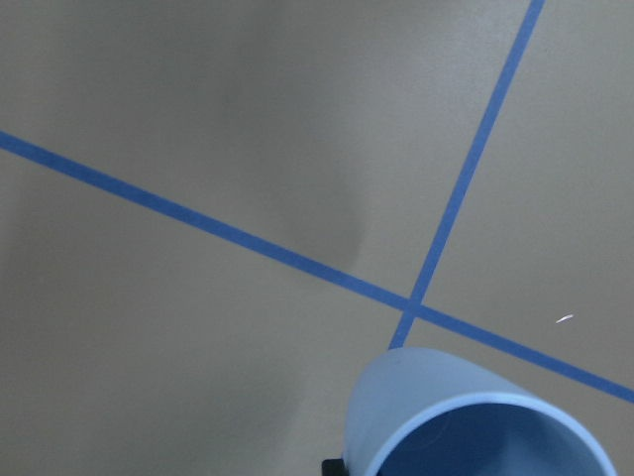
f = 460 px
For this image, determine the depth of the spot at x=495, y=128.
Around 33.6 centimetres.
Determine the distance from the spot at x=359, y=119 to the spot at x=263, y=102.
Around 6.7 centimetres.
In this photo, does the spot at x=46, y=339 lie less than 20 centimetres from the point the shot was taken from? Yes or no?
No.
